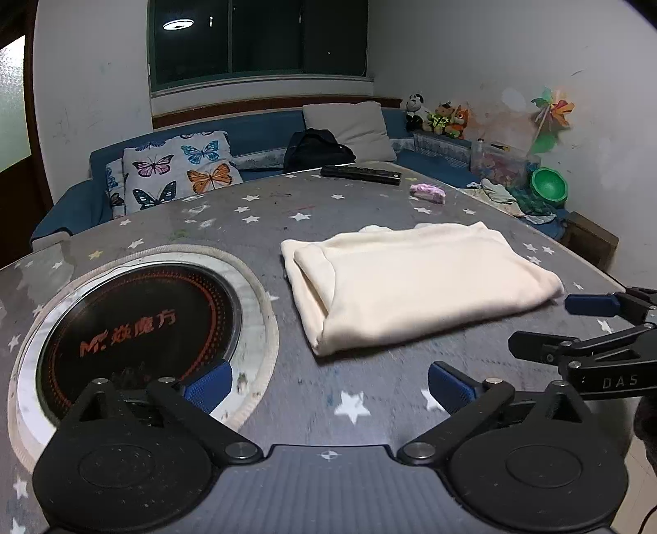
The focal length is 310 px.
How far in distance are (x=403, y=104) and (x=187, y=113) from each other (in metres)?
1.776

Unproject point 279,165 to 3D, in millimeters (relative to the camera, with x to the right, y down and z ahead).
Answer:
(-325, -767, 1792)

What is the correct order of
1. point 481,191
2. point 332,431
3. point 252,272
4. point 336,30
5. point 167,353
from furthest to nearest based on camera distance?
1. point 336,30
2. point 481,191
3. point 252,272
4. point 167,353
5. point 332,431

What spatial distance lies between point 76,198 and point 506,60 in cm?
262.1

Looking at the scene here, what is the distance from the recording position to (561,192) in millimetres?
1358

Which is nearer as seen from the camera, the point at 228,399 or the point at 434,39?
the point at 228,399

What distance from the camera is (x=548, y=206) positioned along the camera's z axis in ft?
4.262

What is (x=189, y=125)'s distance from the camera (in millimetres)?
1476

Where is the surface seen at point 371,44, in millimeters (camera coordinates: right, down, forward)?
(402, -2395, 2280)

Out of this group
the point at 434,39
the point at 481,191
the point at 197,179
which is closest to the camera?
the point at 197,179

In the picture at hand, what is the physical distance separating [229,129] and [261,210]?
1.474 m

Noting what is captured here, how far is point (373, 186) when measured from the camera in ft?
1.791

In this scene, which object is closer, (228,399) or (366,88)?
(228,399)

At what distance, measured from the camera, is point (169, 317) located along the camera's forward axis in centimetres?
26.6

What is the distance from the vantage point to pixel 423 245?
1.056ft

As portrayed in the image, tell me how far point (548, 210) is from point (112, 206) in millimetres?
2253

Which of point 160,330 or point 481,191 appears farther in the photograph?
point 481,191

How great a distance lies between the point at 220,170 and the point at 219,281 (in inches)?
49.64

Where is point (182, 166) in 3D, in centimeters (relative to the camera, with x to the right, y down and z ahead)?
(-72.1, -58.8, 127.4)

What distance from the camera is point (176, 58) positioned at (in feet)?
5.472

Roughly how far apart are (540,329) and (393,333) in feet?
0.525

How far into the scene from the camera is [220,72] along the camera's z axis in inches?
76.35

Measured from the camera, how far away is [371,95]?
2546 millimetres
